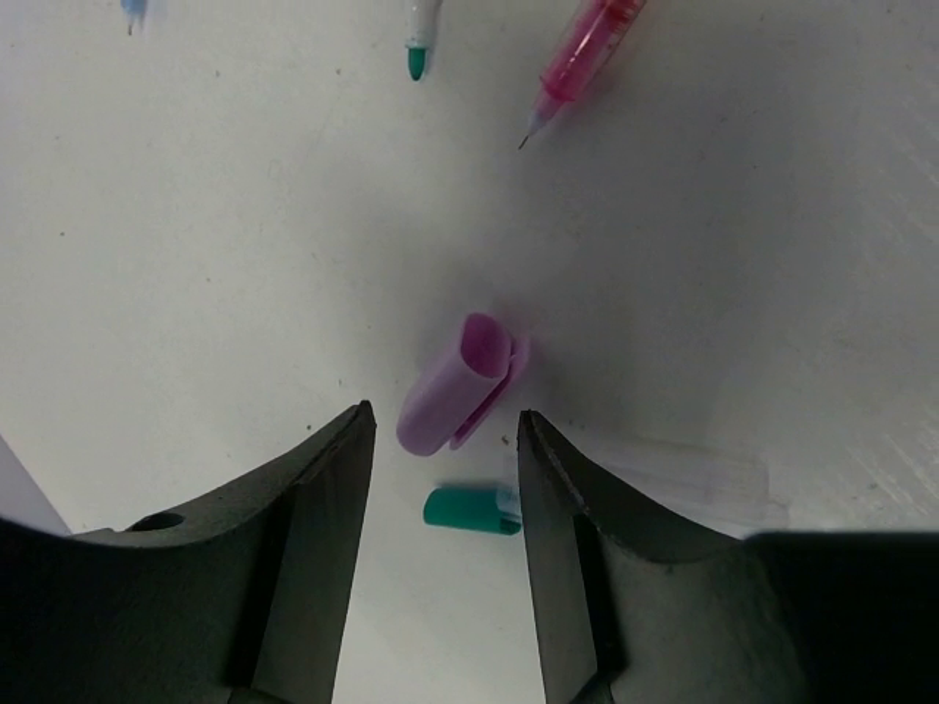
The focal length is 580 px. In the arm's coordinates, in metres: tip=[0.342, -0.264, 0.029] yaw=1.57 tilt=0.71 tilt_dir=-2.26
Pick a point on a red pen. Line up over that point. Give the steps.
Red pen: at (587, 52)
Spot straight below the gripper: (444, 423)
Error right in the picture ≈ 0.024 m
Error up in the picture ≈ 0.086 m
Picture right, in the arm's axes = (cos(yaw), sin(yaw)) = (cos(1.57), sin(1.57)) = (0.001, 1.000)
Picture up, in the arm's axes = (-sin(yaw), cos(yaw)) = (-1.000, 0.001)
Move = error right × picture right + error up × picture up = 0.024 × (0.001, 1.000) + 0.086 × (-1.000, 0.001) = (-0.086, 0.024) m
New position = tip + move = (0.342, -0.264) + (-0.086, 0.024) = (0.256, -0.240) m
Distance to move = √((-0.086)² + 0.024²) = 0.089 m
Lined up already (within 0.02 m)? 0.089 ≥ 0.02, so no
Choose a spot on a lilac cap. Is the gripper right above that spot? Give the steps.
Lilac cap: at (457, 386)
Spot straight below the gripper: (444, 423)
Error right in the picture ≈ 0.004 m
Error up in the picture ≈ 0.012 m
Picture right, in the arm's axes = (cos(yaw), sin(yaw)) = (cos(1.57), sin(1.57)) = (0.001, 1.000)
Picture up, in the arm's axes = (-sin(yaw), cos(yaw)) = (-1.000, 0.001)
Move = error right × picture right + error up × picture up = 0.004 × (0.001, 1.000) + 0.012 × (-1.000, 0.001) = (-0.012, 0.004) m
New position = tip + move = (0.342, -0.264) + (-0.012, 0.004) = (0.330, -0.260) m
Distance to move = √((-0.012)² + 0.004²) = 0.013 m
Lined up (within 0.02 m)? 0.013 < 0.02, so yes
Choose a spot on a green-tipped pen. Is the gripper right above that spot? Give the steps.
Green-tipped pen: at (420, 37)
Spot straight below the gripper: (444, 423)
Error right in the picture ≈ -0.017 m
Error up in the picture ≈ 0.090 m
Picture right, in the arm's axes = (cos(yaw), sin(yaw)) = (cos(1.57), sin(1.57)) = (0.001, 1.000)
Picture up, in the arm's axes = (-sin(yaw), cos(yaw)) = (-1.000, 0.001)
Move = error right × picture right + error up × picture up = -0.017 × (0.001, 1.000) + 0.090 × (-1.000, 0.001) = (-0.090, -0.017) m
New position = tip + move = (0.342, -0.264) + (-0.090, -0.017) = (0.252, -0.281) m
Distance to move = √((-0.090)² + (-0.017)²) = 0.092 m
Lined up (within 0.02 m)? 0.092 ≥ 0.02, so no
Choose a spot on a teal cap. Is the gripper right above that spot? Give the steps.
Teal cap: at (468, 509)
Spot straight below the gripper: (444, 423)
Error right in the picture ≈ -0.001 m
Error up in the picture ≈ -0.038 m
Picture right, in the arm's axes = (cos(yaw), sin(yaw)) = (cos(1.57), sin(1.57)) = (0.001, 1.000)
Picture up, in the arm's axes = (-sin(yaw), cos(yaw)) = (-1.000, 0.001)
Move = error right × picture right + error up × picture up = -0.001 × (0.001, 1.000) + (-0.038) × (-1.000, 0.001) = (0.038, -0.001) m
New position = tip + move = (0.342, -0.264) + (0.038, -0.001) = (0.380, -0.265) m
Distance to move = √(0.038² + (-0.001)²) = 0.038 m
Lined up (within 0.02 m)? 0.038 ≥ 0.02, so no
